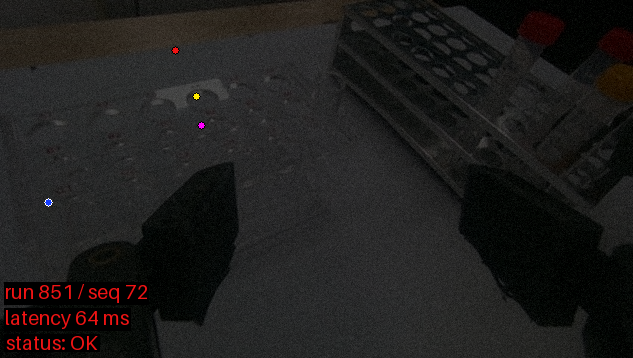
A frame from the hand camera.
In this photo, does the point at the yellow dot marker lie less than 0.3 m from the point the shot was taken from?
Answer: yes
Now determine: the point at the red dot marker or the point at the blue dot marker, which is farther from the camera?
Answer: point at the red dot marker
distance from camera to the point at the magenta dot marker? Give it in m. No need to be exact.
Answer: 0.17
